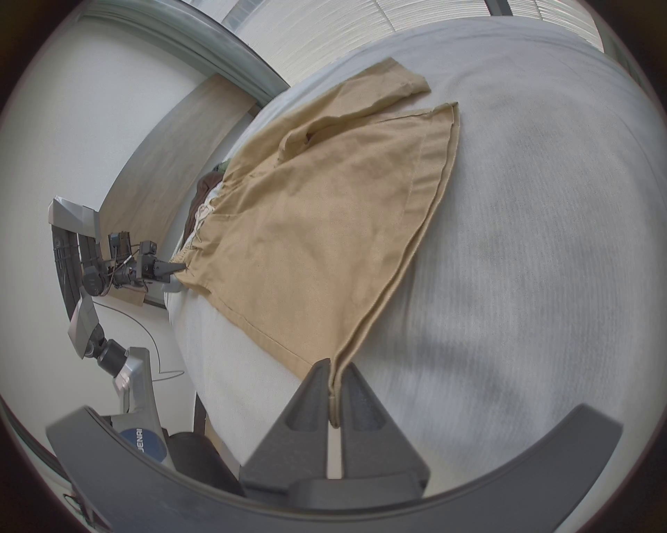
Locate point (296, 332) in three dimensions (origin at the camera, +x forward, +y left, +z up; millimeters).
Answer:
(127, 27, -49)

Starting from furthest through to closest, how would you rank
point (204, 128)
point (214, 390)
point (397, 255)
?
point (204, 128) → point (214, 390) → point (397, 255)

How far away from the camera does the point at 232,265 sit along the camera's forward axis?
227 mm

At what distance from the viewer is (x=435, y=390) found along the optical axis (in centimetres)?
6.9

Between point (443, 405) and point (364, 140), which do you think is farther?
point (364, 140)

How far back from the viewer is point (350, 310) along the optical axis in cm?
10.6

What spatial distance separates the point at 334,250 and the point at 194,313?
0.345 meters

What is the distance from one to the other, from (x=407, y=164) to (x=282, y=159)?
0.196 metres

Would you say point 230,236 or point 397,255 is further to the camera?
point 230,236

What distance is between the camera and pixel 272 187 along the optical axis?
0.233 meters

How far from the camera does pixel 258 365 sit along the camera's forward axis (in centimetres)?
14.5

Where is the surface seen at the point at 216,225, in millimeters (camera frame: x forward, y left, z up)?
(313, 229, 81)

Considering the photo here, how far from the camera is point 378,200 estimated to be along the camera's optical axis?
12.7 centimetres

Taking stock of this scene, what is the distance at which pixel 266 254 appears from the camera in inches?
7.36

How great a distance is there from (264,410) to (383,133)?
0.273 meters

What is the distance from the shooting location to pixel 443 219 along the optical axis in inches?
3.69

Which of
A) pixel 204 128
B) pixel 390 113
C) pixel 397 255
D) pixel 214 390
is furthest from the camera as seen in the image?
pixel 204 128

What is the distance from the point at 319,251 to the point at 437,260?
0.280 ft

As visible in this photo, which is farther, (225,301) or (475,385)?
(225,301)

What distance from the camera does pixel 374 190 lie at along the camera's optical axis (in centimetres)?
13.2

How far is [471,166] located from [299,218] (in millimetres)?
148

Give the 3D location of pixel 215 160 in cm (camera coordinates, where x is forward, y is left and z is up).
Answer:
(87.5, 71.5, 65.1)
